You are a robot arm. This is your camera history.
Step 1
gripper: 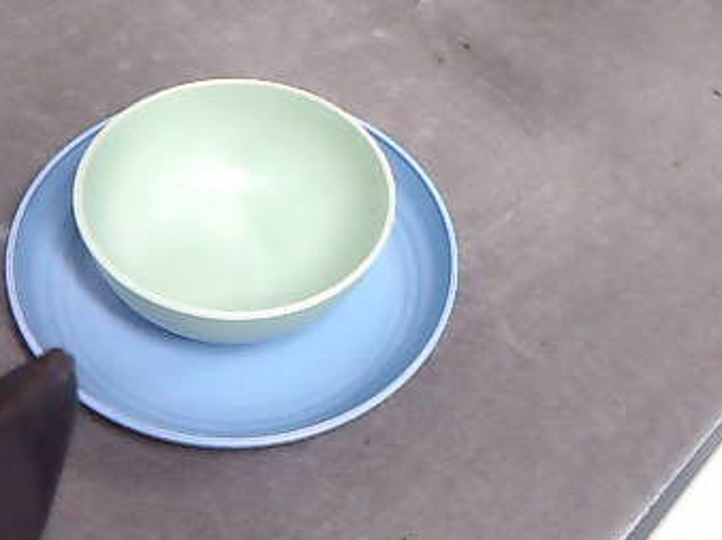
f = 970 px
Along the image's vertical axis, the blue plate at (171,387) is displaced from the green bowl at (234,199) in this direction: down.
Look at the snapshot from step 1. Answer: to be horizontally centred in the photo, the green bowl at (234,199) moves right.
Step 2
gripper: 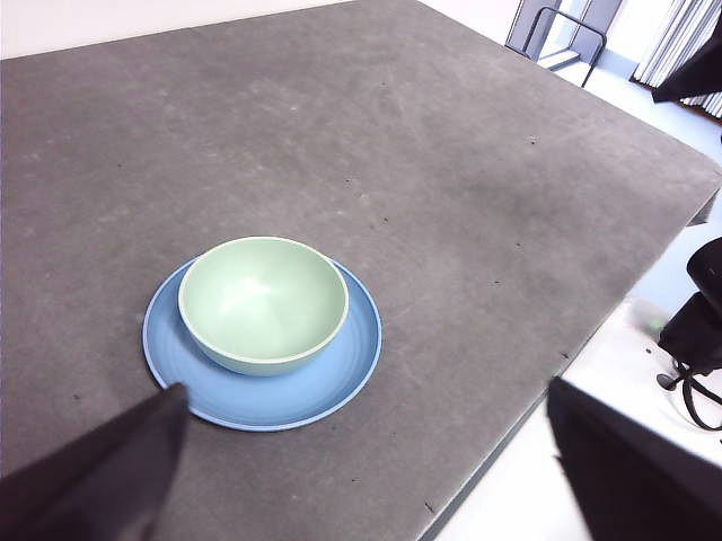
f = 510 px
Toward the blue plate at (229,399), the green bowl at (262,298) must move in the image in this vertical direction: down.
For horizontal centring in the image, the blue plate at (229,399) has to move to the right.
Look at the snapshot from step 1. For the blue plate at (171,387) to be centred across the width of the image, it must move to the right.
